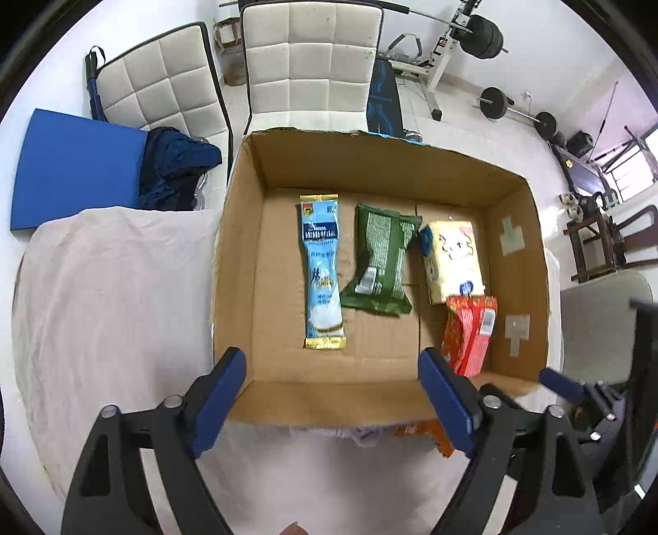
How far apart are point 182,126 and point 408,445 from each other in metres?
0.966

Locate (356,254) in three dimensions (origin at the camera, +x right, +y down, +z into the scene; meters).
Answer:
(0.030, -0.030, 0.298)

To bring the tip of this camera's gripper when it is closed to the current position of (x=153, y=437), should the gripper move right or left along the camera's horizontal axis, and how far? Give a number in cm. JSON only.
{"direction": "left", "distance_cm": 5.3}

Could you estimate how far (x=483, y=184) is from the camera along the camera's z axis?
0.850ft

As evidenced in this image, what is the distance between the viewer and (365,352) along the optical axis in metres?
0.283

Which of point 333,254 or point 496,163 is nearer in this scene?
point 333,254

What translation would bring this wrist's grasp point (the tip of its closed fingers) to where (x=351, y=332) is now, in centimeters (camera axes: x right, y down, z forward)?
(2.4, 2.6, 15.5)

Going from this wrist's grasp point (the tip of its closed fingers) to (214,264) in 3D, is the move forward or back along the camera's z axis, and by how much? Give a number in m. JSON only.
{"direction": "forward", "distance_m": 0.048}

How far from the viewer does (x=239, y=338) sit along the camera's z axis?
8.82 inches

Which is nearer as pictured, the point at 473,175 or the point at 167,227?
the point at 473,175

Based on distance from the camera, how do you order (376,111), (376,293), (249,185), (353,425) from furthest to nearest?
(376,111) → (376,293) → (249,185) → (353,425)

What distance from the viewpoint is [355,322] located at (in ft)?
0.945

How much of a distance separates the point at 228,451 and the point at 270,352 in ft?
0.478

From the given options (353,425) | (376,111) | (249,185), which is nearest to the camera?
(353,425)

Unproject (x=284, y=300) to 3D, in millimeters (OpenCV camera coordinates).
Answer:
(-52, 24, 281)

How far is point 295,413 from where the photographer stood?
18.4cm

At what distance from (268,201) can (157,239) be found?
0.540 feet

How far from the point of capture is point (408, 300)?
0.300 m

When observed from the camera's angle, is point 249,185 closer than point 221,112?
Yes

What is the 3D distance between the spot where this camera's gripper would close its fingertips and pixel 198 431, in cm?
8.2

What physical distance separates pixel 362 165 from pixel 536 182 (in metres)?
1.965

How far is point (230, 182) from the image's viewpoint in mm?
189

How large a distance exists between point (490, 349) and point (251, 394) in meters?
0.311

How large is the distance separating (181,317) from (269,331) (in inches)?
4.53

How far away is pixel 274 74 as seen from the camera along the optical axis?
56.5 cm

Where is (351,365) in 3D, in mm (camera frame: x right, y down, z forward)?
(23, 99, 278)

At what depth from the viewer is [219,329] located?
17.9 cm
